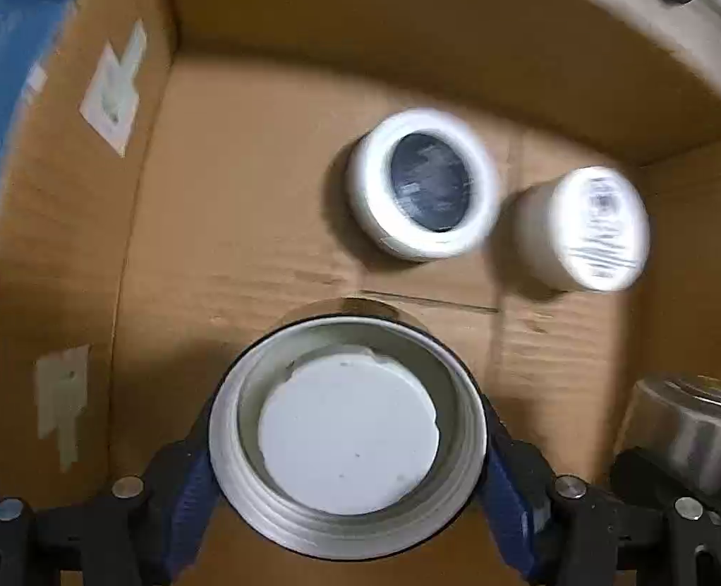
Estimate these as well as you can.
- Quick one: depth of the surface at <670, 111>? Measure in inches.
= 6.7
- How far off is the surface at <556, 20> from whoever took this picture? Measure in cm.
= 13.5
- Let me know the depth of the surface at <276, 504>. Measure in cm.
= 9.0
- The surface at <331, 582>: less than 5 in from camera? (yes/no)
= no
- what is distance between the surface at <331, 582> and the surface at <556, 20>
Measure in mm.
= 290
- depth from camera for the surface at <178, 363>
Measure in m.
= 0.184
